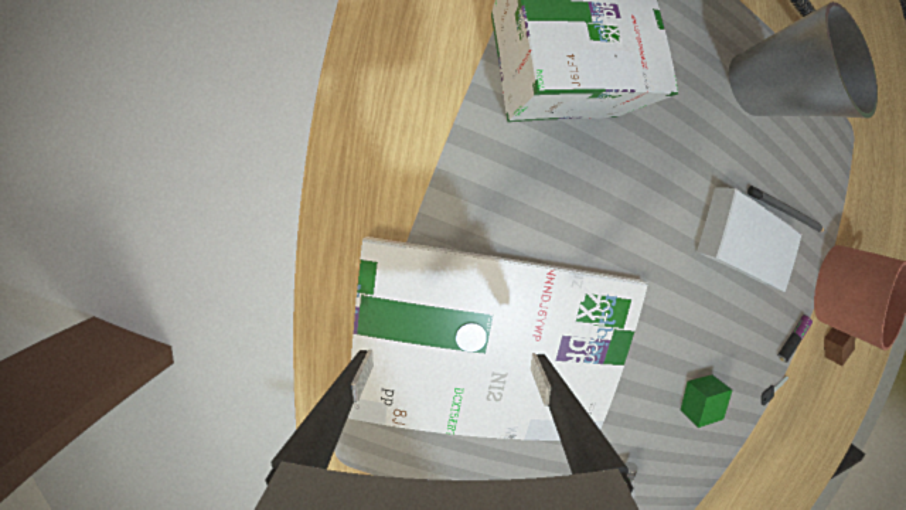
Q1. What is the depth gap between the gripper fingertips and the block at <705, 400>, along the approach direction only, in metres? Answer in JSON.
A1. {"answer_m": 0.036}

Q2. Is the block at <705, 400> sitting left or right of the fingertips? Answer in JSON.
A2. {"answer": "right"}

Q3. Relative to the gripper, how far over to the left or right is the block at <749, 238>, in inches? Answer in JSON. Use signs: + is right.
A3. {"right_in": 8.3}

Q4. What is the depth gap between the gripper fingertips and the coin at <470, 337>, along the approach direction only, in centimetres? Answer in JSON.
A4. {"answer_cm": 4.7}

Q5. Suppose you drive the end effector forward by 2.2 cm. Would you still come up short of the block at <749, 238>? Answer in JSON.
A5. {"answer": true}

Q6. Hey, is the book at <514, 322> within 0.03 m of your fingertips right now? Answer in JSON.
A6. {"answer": false}

